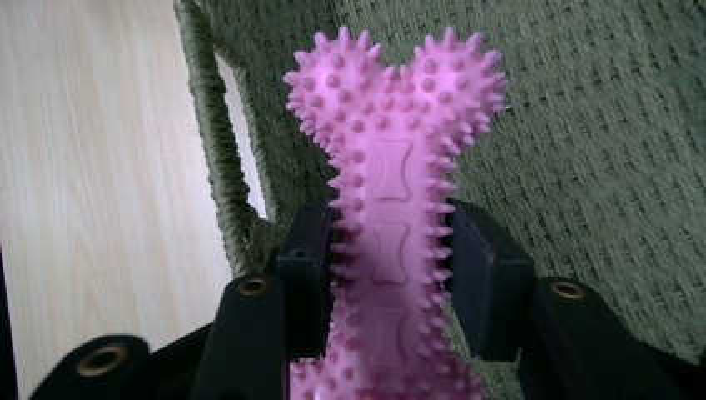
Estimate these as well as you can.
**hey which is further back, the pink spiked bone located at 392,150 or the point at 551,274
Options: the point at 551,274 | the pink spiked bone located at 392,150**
the point at 551,274

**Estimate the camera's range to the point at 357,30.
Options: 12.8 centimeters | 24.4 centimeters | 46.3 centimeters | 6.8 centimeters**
24.4 centimeters

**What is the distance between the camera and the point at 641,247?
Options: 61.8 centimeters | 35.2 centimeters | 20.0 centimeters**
20.0 centimeters

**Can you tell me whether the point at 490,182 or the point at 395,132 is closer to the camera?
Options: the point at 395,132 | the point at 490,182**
the point at 395,132

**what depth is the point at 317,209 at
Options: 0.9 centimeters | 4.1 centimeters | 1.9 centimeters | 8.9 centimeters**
8.9 centimeters

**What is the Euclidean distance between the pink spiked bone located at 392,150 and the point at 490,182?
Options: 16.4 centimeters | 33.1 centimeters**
16.4 centimeters

